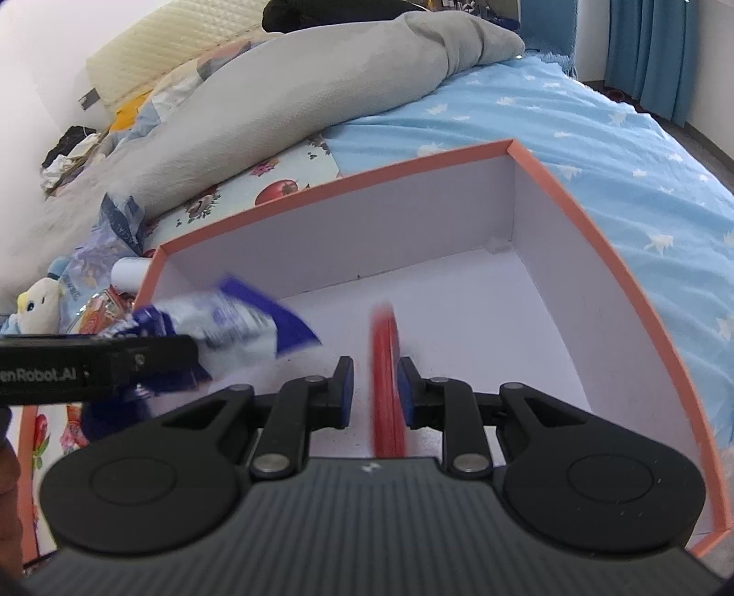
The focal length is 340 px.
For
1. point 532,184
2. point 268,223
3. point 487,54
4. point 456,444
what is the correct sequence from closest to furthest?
point 456,444 → point 532,184 → point 268,223 → point 487,54

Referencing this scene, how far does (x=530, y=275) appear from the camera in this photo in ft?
0.96

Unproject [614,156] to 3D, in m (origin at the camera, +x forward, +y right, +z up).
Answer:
(0.378, 0.352, 0.185)

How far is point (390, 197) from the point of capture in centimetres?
27.5

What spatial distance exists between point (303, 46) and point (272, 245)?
1.972 ft

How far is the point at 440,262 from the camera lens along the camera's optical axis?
1.086ft

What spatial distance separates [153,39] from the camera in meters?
1.16

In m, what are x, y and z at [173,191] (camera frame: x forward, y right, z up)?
(0.520, -0.356, 0.165)

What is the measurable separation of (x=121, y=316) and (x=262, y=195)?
0.27 meters

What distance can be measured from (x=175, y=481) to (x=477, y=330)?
0.27 meters

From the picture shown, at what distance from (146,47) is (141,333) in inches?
77.67

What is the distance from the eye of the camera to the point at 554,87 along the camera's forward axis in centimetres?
54.5

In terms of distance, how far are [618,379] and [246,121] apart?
61.7 cm

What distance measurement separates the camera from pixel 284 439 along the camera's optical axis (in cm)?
6.4

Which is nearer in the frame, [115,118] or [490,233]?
[490,233]

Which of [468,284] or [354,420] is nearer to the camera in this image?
[354,420]

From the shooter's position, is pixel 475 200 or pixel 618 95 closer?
pixel 475 200

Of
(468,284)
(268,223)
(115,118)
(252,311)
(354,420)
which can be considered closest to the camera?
(252,311)

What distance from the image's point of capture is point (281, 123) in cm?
52.5

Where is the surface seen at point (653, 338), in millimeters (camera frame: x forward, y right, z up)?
(126, 141, -27)

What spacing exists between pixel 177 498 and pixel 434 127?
21.63 inches

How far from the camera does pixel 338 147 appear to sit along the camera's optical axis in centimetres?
51.2

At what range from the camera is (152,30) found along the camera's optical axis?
3.685 ft
